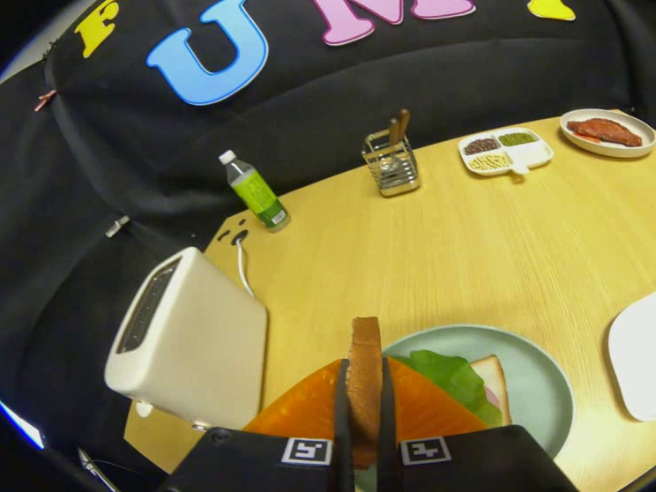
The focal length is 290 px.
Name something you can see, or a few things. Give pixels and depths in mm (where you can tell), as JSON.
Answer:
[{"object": "leafy greens", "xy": [454, 376]}, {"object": "cable", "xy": [242, 265]}, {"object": "green bottle", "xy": [256, 190], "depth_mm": 575}, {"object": "divided dish", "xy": [505, 151], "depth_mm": 414}, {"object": "wire utensil holder", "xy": [392, 161]}, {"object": "pale green plate", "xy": [538, 380], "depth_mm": 167}]

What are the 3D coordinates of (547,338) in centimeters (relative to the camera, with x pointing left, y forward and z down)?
(-20.3, 20.0, 10.1)

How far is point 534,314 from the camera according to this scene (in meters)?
0.226

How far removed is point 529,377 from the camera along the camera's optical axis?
0.174 meters

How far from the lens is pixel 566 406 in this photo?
0.130 metres

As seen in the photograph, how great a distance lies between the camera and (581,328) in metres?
0.183

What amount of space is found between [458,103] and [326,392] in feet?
2.239

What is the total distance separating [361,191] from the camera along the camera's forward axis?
1.917 feet

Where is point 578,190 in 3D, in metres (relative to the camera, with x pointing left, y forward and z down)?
(-0.357, 0.294, -0.096)

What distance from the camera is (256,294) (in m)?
0.486

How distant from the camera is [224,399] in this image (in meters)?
0.243

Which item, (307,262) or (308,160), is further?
(308,160)

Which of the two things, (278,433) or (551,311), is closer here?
(278,433)

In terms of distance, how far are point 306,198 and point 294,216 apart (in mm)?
73

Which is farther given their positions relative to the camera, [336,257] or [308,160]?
[308,160]

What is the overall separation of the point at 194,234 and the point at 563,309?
42.00 inches

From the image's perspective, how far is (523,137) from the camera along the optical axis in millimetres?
422

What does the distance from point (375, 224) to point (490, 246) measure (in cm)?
20.3
